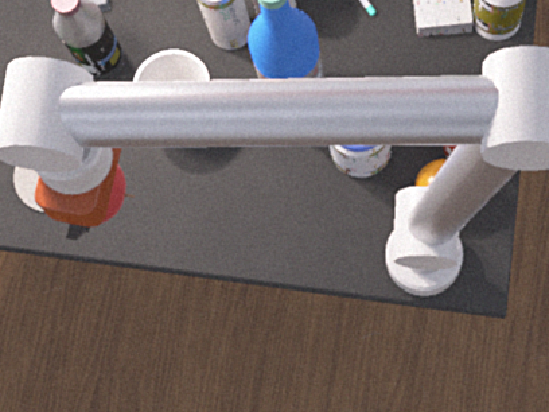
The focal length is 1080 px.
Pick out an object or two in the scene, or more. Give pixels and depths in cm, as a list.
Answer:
- can (222, 7): 126.5 cm

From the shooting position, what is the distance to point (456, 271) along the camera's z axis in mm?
1238

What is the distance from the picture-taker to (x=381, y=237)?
1292 millimetres

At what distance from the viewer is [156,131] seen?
83.2cm

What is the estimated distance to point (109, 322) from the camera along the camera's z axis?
2.265 m

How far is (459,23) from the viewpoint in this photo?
1328mm

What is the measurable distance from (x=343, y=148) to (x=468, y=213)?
27.8cm

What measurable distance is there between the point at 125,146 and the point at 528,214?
1526mm

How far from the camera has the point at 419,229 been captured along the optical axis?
1084mm

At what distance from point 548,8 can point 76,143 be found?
1732mm

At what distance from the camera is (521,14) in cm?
130.5

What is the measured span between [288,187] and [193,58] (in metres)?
0.195

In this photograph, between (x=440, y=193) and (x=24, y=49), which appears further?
(x=24, y=49)

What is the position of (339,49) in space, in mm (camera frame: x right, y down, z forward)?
(83, -200, 1366)

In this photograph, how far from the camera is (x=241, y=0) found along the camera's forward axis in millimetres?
1293

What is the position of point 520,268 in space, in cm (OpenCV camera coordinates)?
(50.6, 12.9, 220.2)
